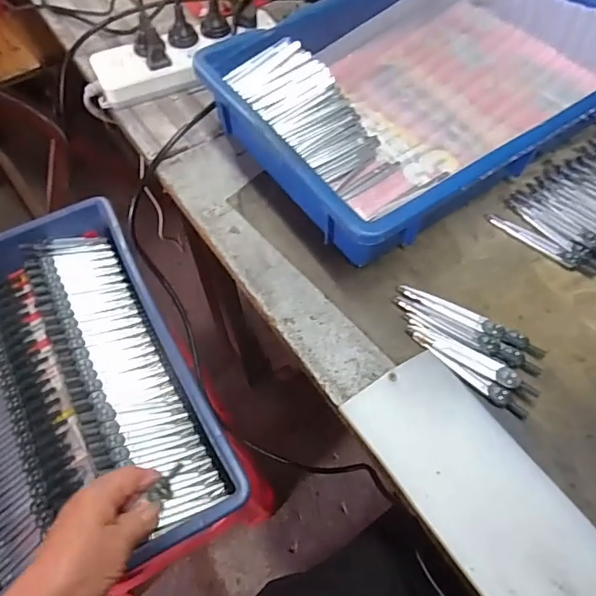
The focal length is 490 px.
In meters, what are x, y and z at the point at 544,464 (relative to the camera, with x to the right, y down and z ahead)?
(0.185, 0.125, 0.366)

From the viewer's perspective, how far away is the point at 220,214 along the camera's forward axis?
19.30 inches

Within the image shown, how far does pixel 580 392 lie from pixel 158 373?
1.433ft

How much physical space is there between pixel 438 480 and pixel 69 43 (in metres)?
0.664

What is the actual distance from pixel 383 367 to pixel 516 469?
0.404ft

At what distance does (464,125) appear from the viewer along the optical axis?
1.781 ft

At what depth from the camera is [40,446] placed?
495 millimetres

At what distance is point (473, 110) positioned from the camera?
55.2cm

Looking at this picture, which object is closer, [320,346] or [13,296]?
[320,346]

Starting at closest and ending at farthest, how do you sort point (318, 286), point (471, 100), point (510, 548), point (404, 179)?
point (510, 548) < point (318, 286) < point (404, 179) < point (471, 100)

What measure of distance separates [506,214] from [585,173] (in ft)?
0.331

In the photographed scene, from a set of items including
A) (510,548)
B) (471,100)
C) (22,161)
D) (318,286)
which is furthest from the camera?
(22,161)

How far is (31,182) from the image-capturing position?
118.0cm

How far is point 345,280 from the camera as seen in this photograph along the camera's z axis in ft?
1.495

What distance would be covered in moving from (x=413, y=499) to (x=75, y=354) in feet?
1.299

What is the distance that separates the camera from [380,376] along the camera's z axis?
0.404 meters

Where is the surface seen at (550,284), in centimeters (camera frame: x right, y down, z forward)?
(23.2, -1.2, 45.3)

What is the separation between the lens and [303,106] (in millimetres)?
489

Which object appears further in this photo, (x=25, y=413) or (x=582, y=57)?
(x=582, y=57)

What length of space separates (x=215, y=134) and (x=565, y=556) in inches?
19.64

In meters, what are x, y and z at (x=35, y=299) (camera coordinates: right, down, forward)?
(-0.329, 0.002, 0.605)

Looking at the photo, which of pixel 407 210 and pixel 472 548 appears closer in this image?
pixel 472 548

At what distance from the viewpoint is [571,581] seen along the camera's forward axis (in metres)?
0.321
